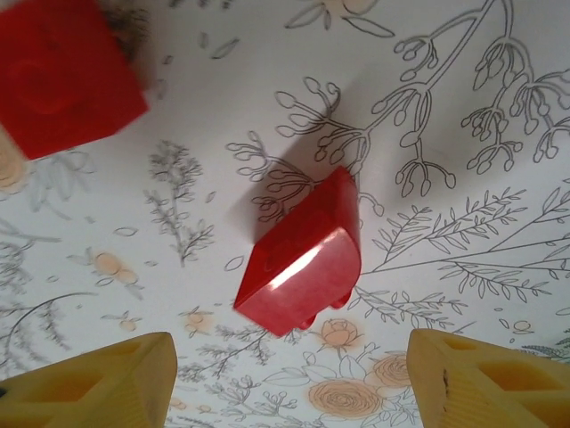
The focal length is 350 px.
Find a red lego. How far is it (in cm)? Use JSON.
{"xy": [304, 267], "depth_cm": 9.4}
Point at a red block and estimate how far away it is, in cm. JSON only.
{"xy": [69, 91], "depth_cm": 8.3}
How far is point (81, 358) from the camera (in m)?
0.075
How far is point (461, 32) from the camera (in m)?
0.085
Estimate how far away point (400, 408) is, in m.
0.185
